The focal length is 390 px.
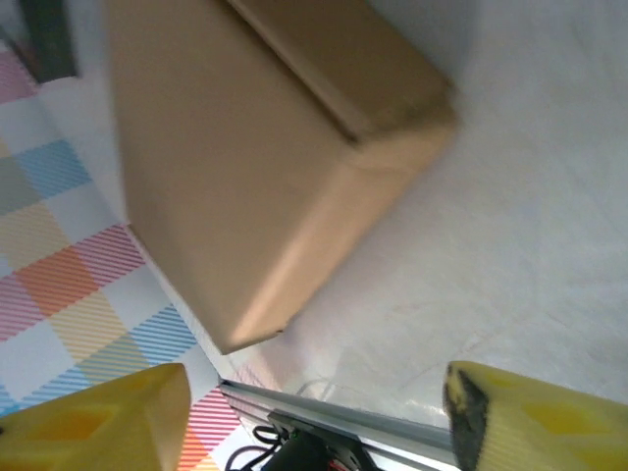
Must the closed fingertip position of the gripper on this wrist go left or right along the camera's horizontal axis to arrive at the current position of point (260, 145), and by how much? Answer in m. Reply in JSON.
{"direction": "left", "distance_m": 0.020}

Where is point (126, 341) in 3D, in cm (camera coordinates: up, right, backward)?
(-17.9, -31.2, -65.3)

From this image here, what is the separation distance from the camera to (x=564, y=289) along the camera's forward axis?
14.9cm

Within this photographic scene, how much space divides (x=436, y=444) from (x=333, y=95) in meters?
0.259

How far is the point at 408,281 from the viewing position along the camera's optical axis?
0.687 ft

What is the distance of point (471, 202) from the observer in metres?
0.160

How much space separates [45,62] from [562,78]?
454mm

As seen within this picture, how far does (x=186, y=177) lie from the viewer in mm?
209

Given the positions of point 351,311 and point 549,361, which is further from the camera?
point 351,311

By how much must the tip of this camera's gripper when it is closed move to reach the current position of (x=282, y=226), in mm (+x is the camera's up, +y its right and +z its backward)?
(40, -13, -71)

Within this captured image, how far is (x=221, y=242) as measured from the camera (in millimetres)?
218

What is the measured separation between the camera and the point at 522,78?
124 millimetres

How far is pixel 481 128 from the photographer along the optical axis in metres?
0.142

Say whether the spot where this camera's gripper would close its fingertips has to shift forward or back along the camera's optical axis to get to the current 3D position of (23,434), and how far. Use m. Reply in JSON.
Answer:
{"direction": "back", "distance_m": 0.031}

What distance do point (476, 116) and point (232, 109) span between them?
9.2 cm

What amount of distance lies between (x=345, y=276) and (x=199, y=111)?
0.135 m

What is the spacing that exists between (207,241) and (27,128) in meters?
0.622

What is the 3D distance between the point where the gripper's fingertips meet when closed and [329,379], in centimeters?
26.8

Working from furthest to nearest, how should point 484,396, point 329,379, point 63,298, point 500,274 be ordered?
point 63,298 → point 329,379 → point 500,274 → point 484,396

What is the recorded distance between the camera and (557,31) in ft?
0.369

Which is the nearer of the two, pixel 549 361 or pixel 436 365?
pixel 549 361

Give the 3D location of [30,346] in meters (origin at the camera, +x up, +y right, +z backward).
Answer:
(-0.169, -0.427, -0.585)

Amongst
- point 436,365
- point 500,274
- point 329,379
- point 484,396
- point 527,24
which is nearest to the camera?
point 484,396

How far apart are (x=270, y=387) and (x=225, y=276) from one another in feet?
0.965

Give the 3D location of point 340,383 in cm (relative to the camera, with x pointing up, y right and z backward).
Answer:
(-12.7, 2.6, -33.3)

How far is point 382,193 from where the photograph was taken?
6.42 inches

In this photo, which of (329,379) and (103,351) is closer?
(329,379)
